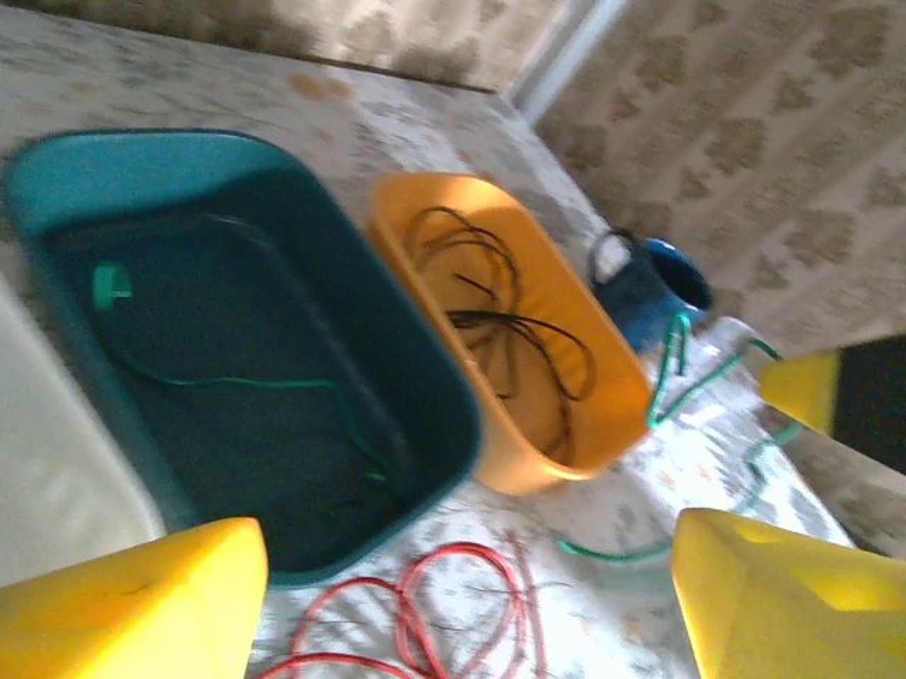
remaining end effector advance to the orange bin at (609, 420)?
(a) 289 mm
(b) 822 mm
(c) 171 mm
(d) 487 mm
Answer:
a
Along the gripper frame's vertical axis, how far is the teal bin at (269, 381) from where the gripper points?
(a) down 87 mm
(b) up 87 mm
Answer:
a
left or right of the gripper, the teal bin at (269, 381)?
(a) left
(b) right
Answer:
a
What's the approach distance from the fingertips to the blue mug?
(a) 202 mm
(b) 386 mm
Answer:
b
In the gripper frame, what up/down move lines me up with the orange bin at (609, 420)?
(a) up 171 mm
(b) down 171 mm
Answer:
b
